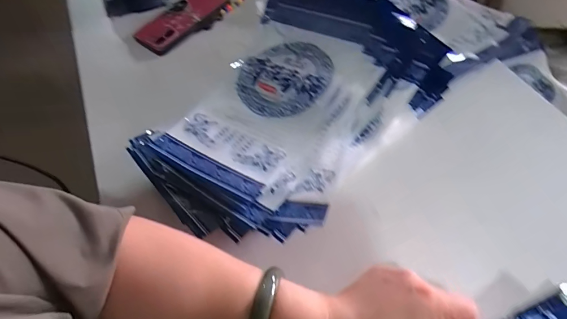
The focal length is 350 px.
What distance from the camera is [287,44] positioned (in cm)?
48.1

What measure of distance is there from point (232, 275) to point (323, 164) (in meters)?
0.16

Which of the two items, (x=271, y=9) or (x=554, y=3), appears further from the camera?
(x=554, y=3)

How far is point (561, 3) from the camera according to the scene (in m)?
0.87

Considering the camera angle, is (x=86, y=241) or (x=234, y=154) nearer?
(x=86, y=241)

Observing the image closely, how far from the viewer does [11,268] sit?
0.22 m

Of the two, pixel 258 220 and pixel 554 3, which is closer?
pixel 258 220

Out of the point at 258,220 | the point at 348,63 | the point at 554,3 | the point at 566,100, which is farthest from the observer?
the point at 554,3

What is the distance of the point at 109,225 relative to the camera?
0.27 meters

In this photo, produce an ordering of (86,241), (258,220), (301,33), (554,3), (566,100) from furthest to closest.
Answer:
(554,3)
(566,100)
(301,33)
(258,220)
(86,241)

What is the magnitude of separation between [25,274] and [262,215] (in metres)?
0.18

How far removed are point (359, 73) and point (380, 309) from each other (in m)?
0.27

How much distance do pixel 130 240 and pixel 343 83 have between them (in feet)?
0.93

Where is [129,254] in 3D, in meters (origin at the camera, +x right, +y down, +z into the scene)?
(-0.117, 0.072, 0.274)

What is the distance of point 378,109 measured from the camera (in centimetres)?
44.0

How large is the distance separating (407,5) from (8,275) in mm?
642

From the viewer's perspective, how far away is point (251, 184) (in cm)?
36.6

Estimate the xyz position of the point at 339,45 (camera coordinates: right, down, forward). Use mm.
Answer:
(74, -150, 460)

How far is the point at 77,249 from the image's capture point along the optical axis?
10.07 inches

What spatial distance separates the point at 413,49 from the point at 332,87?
0.13 metres

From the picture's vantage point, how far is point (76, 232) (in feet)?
0.86

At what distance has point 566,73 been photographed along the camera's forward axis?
0.87 m

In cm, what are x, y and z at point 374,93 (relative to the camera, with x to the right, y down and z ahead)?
(11.4, -8.4, 43.9)
